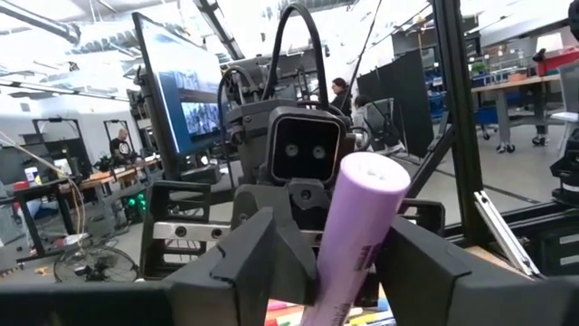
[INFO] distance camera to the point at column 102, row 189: 177.7 inches
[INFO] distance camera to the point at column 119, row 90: 197.8 inches
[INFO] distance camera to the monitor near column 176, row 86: 38.4 inches
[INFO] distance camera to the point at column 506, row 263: 19.0 inches
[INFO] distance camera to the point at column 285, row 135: 7.8 inches
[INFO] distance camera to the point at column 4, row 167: 136.9 inches
